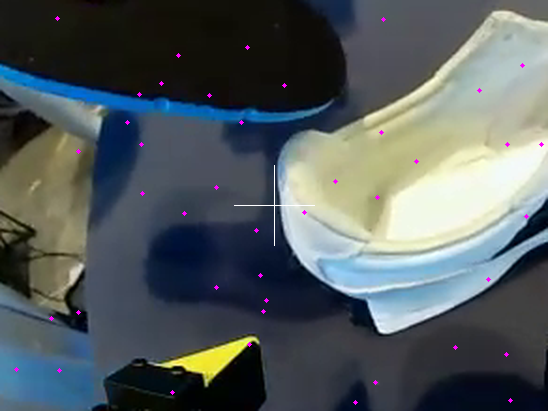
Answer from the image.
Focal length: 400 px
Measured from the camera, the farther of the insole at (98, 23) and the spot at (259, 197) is the spot at (259, 197).
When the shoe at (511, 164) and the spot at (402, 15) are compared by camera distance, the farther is the spot at (402, 15).
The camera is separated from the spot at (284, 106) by 11.2 centimetres.
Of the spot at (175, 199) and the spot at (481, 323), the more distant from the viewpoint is the spot at (175, 199).
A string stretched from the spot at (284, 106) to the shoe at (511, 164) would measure 14.9 centimetres.
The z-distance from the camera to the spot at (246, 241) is 28.2 centimetres.
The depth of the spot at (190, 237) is 30.7 centimetres.
